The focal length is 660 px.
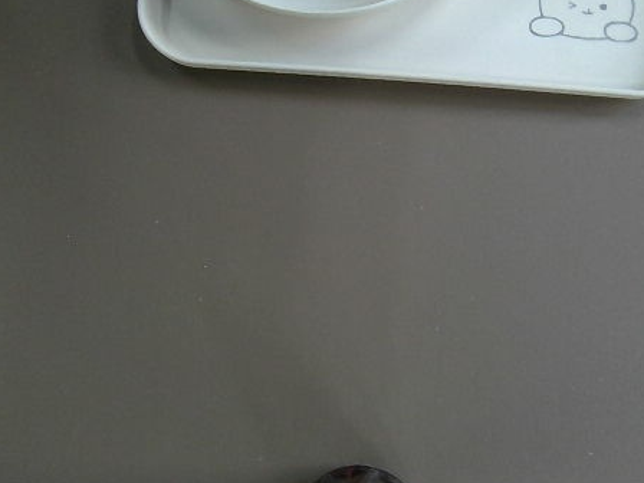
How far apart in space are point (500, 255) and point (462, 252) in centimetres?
2.1

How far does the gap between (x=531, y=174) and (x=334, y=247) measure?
11.5 centimetres

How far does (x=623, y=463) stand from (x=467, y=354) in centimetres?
9.7

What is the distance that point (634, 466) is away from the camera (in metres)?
0.336

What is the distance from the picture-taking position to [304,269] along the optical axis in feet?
1.177

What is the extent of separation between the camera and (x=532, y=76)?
37.3cm

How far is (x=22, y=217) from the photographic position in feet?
1.206

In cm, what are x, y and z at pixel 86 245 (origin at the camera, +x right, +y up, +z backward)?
(-12.8, -0.2, -36.4)

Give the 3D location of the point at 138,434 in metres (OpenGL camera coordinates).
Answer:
(-0.096, -0.102, -0.346)

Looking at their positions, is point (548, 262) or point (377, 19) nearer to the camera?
point (548, 262)

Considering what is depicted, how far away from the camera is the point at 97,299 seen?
1.177 ft

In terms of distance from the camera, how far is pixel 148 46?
38.3 cm

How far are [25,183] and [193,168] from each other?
3.66 inches

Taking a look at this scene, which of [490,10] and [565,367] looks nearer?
[565,367]

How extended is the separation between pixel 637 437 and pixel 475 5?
25.2 cm

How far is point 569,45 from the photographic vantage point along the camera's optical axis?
0.375 meters

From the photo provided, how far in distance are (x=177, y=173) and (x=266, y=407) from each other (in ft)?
0.448

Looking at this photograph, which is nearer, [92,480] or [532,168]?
[92,480]

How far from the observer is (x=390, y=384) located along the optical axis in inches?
13.65

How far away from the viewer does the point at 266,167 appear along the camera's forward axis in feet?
1.211

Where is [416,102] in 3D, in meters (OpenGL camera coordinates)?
(0.052, 0.077, -0.373)
